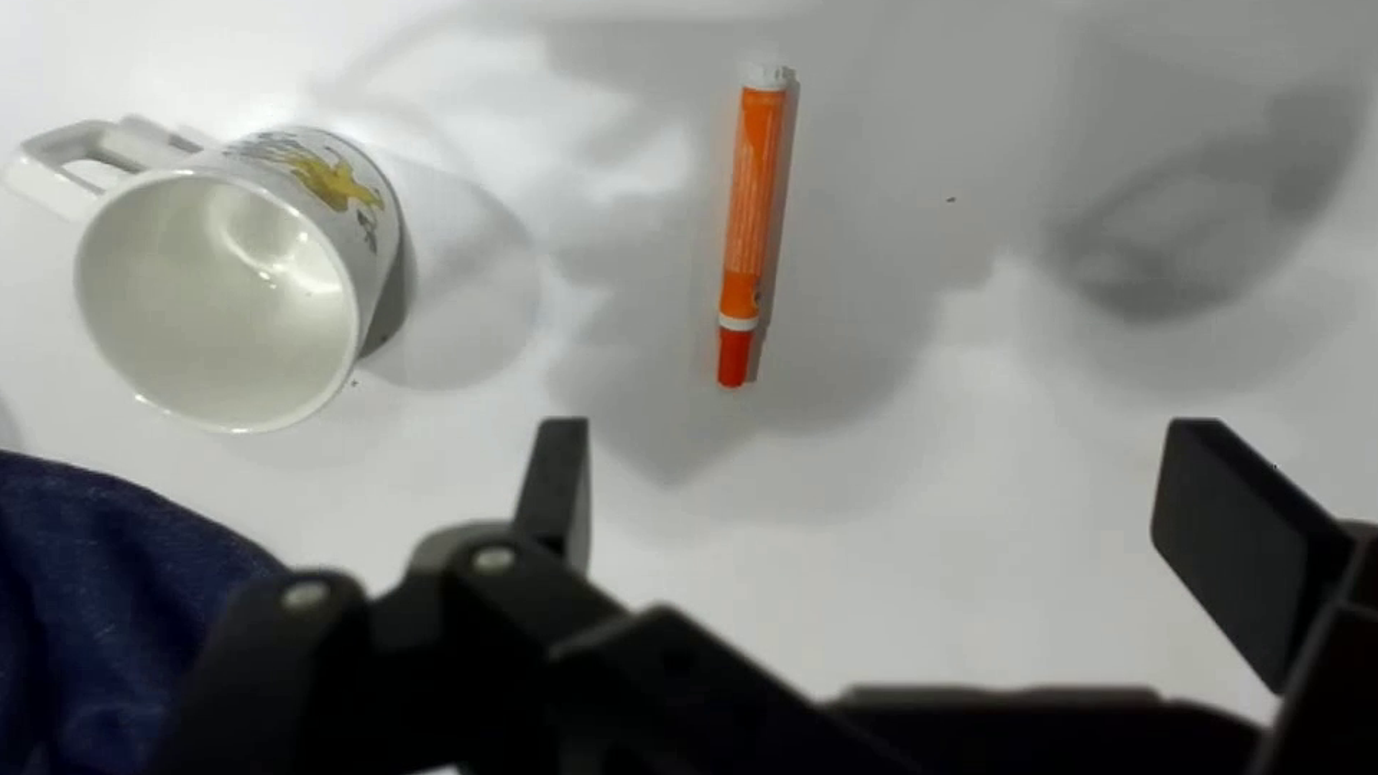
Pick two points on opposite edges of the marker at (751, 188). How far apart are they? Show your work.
Physical span ≈ 12.8 cm
Endpoints: (723, 385), (770, 65)
Span in pixels = √((770 - 723)² + (385 - 65)²) = 323 px
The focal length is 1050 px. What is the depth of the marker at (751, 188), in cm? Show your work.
Depth = focal length × physical span / span in pixels = 1050 × 12.8 / 323 = 41.6 cm
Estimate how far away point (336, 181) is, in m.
0.363
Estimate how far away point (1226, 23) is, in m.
0.382
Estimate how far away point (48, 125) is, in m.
0.406
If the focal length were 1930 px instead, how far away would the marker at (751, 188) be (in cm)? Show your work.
Depth = focal length × physical span / span in pixels = 1930 × 12.8 / 323 = 76.5 cm
